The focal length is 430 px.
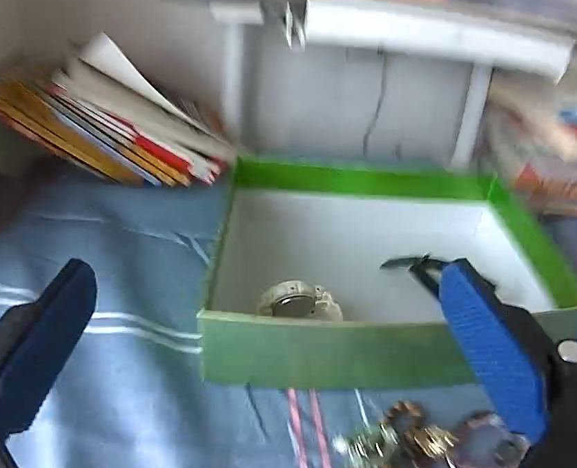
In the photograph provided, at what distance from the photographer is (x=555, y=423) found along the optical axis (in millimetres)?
57

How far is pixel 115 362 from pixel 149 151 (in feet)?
0.831

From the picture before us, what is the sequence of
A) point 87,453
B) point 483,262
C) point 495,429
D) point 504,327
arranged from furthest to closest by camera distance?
point 483,262 > point 495,429 > point 87,453 > point 504,327

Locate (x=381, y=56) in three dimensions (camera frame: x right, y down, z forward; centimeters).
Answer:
(13.7, -24.9, 56.1)

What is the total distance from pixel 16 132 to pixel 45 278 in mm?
228

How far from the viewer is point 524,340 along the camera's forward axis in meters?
0.078

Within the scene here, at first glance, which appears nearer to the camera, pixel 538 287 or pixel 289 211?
pixel 538 287

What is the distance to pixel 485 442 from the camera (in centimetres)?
24.6

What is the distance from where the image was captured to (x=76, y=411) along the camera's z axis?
0.777 feet

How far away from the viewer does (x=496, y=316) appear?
87mm

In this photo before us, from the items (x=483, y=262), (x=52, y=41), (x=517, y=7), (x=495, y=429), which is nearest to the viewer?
(x=495, y=429)

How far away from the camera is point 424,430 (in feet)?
0.814

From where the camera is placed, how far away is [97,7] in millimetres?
472

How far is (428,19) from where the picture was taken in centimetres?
27.0

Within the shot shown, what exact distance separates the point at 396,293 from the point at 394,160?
1.043 ft

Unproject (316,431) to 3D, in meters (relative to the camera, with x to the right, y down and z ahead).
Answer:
(0.019, 0.131, 0.256)

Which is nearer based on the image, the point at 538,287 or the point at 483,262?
the point at 538,287

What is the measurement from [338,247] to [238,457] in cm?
23.2

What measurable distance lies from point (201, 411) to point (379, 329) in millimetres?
124

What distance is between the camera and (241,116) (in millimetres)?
528

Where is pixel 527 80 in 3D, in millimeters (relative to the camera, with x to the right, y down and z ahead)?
(300, -173, 440)

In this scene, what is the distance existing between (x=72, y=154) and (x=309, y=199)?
0.274 m

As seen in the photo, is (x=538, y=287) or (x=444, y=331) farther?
(x=538, y=287)
